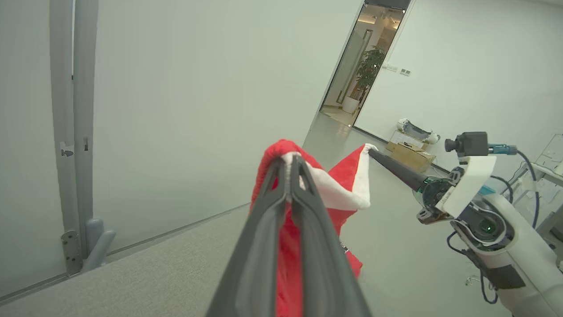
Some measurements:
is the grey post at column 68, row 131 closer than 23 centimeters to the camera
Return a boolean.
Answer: false
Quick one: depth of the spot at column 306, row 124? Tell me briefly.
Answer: Approximately 119.5 centimeters.
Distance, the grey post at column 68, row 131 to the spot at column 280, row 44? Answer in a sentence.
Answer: It comes to 67.8 centimeters.
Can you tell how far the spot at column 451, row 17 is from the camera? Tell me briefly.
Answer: Estimated at 292.3 centimeters.
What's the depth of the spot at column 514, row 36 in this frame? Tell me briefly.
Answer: Roughly 255.4 centimeters.
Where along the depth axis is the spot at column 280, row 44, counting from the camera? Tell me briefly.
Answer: Roughly 78.4 centimeters.
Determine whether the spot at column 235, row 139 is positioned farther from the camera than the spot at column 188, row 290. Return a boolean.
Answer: true
